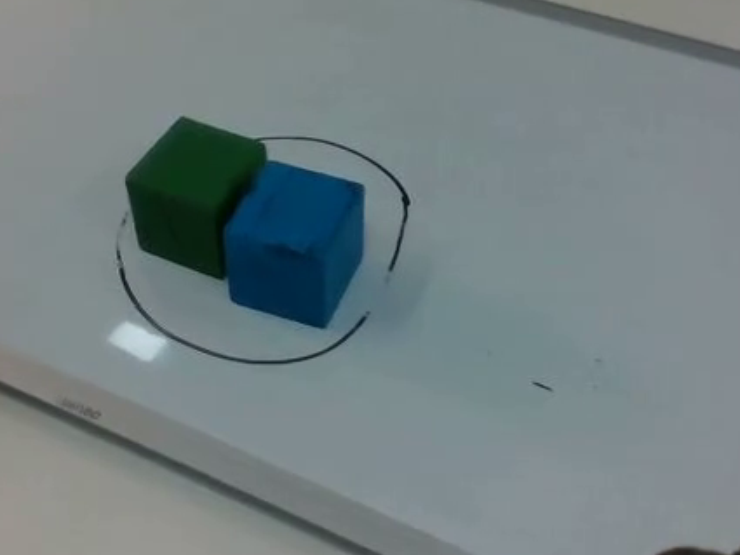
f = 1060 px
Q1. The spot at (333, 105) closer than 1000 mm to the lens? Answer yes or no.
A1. Yes

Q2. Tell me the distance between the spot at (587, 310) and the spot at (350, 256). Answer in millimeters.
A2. 112 mm

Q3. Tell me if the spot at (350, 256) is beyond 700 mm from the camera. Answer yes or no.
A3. No

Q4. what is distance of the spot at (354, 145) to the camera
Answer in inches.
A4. 22.7 in

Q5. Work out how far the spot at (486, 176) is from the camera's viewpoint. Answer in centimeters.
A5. 55.8 cm

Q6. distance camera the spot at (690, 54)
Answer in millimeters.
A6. 629 mm

